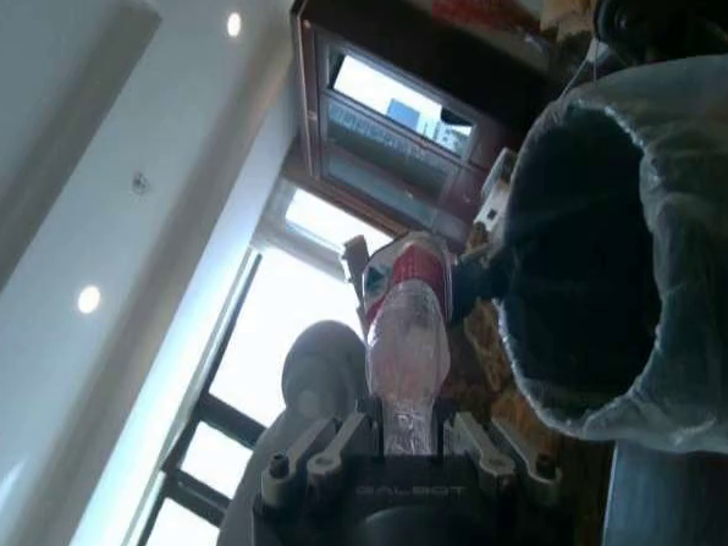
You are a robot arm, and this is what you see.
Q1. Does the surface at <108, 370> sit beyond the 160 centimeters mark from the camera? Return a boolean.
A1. true

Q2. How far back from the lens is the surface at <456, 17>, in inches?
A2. Somewhere near 87.7 inches.

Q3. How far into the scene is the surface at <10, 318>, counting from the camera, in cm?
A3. It's about 175.8 centimeters away.

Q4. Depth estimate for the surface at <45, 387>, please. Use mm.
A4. It's about 2084 millimeters away.

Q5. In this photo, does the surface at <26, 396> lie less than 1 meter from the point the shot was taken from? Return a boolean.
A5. false

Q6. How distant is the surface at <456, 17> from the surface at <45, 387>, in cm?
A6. Just about 265.0 centimeters.

